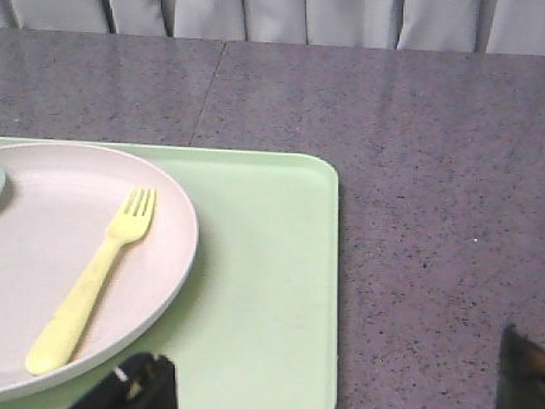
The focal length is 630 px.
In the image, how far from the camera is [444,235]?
0.441m

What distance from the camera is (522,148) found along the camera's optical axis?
53.1 centimetres

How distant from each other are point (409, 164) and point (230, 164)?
0.481ft

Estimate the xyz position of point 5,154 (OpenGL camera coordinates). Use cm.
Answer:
(-19.3, 3.6, -47.8)

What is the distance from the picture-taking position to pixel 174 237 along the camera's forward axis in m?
0.429

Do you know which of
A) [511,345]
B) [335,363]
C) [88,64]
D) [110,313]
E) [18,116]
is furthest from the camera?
[88,64]

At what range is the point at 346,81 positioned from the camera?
0.633 metres

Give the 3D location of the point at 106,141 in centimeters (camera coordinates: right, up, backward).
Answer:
(-13.8, 5.3, -54.2)

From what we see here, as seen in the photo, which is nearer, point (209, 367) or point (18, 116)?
point (209, 367)

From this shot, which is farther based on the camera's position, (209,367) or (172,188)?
(172,188)

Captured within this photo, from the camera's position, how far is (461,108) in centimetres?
58.9

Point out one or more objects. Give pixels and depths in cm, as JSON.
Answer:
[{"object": "tray", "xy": [261, 312], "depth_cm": 38.2}, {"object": "fork", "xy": [95, 279], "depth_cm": 40.0}]

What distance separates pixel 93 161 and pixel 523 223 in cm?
32.2

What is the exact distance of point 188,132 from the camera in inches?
21.88

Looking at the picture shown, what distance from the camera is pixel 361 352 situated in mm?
360

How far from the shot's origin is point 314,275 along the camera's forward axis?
408 millimetres

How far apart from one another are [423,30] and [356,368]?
1.455 ft

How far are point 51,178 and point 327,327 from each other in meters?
0.246
